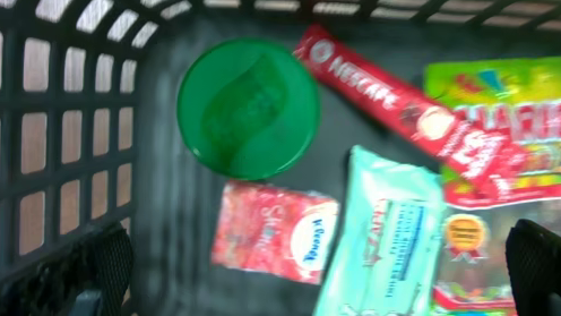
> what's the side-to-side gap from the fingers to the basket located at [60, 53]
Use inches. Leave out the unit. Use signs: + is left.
4.8
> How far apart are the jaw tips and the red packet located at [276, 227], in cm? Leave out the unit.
15.0
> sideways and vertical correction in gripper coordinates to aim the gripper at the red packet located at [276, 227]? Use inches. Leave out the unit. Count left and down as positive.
[1.1, 3.9]
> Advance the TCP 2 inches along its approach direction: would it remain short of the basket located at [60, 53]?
Yes
